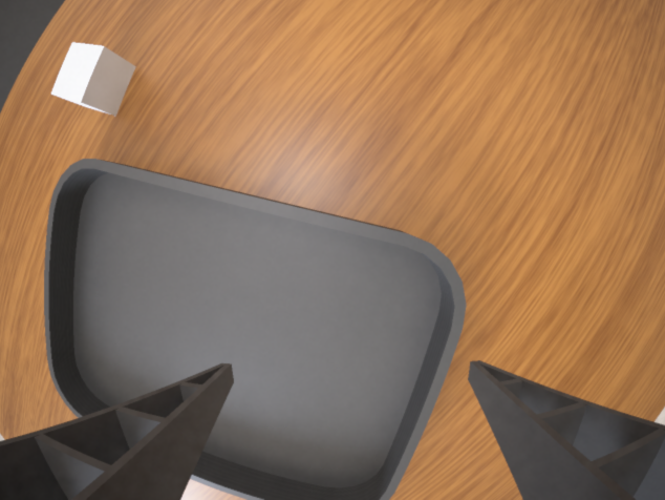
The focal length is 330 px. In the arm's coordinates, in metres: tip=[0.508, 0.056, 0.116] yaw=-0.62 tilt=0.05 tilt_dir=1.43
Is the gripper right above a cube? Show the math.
Cube: at (93, 78)
Where the gripper would land: (353, 298)
Error right in the picture ≈ -0.162 m
Error up in the picture ≈ 0.139 m
Picture right, in the arm's axes = (cos(yaw), sin(yaw)) = (cos(-0.62), sin(-0.62)) = (0.814, -0.581)
Picture up, in the arm's axes = (-sin(yaw), cos(yaw)) = (0.581, 0.814)
Move = error right × picture right + error up × picture up = -0.162 × (0.814, -0.581) + 0.139 × (0.581, 0.814) = (-0.051, 0.207) m
Target = tip + move = (0.508, 0.056) + (-0.051, 0.207) = (0.457, 0.263) m
Distance to move = √((-0.051)² + 0.207²) = 0.213 m
Lined up (within 0.02 m)? 0.213 ≥ 0.02, so no
